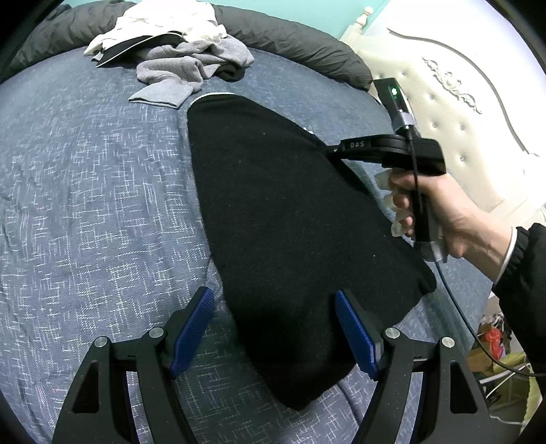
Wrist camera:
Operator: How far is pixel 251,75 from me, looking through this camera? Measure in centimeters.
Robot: About 40.9 cm from the camera.
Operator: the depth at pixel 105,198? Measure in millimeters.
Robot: 136 mm or so.
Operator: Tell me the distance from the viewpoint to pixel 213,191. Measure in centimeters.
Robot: I'd estimate 17.1 cm.
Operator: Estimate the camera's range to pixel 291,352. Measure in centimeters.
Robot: Looks like 12.4 cm.
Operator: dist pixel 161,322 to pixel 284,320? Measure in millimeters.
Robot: I get 86 mm.
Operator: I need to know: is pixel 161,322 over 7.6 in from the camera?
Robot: Nope.
